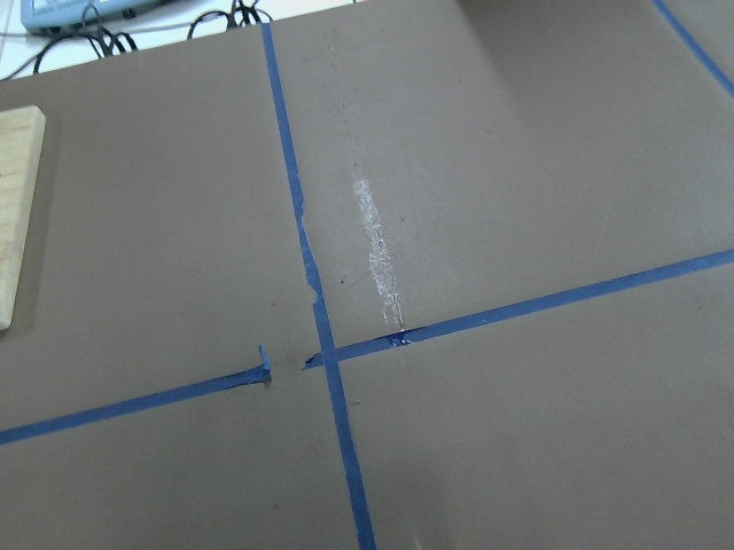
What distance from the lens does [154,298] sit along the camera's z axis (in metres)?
0.413

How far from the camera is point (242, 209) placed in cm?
45.2

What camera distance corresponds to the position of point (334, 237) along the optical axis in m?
0.429

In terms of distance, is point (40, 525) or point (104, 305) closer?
point (40, 525)

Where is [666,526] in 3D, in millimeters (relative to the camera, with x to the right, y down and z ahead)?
(173, 147, 305)

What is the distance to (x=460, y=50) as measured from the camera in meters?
0.534

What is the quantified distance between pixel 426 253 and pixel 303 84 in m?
0.234

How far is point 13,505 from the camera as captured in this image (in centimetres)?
34.1

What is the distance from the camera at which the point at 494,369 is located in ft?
1.187

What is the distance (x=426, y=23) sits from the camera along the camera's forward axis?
560 millimetres

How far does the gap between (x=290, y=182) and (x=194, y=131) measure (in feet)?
0.395

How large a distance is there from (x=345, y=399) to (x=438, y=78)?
32.7 cm

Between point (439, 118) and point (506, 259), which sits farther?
point (439, 118)

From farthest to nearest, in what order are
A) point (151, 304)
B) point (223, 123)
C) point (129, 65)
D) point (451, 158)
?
point (129, 65) → point (223, 123) → point (451, 158) → point (151, 304)

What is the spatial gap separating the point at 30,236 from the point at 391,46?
0.384 m

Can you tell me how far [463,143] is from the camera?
0.470 metres

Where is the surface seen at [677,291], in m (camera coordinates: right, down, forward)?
(0.222, 0.013, 0.380)

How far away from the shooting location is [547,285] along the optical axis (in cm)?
39.1

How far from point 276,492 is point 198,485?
0.051 m

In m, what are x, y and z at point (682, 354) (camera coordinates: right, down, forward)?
(0.212, 0.055, 0.357)

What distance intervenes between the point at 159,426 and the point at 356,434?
5.29 inches

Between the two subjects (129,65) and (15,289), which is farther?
(129,65)

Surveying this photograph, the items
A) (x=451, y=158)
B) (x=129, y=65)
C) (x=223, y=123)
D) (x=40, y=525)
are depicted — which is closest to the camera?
(x=40, y=525)
